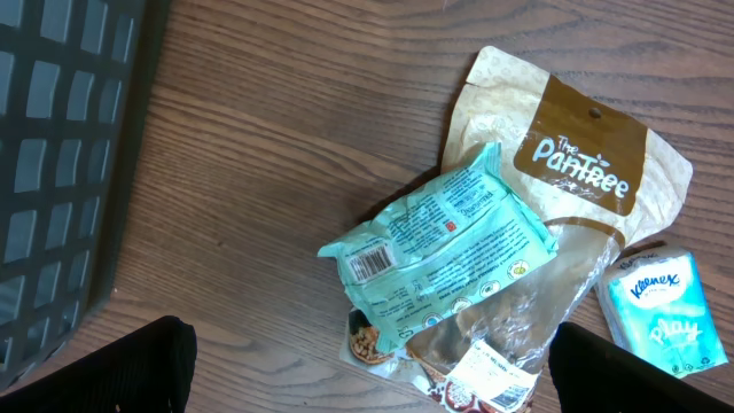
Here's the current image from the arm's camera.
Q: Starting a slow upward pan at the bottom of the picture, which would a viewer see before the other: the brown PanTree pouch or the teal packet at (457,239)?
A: The teal packet
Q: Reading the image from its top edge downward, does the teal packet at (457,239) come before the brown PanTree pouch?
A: No
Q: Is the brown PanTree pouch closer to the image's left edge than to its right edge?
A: No
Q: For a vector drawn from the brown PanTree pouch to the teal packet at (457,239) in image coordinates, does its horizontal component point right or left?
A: Left
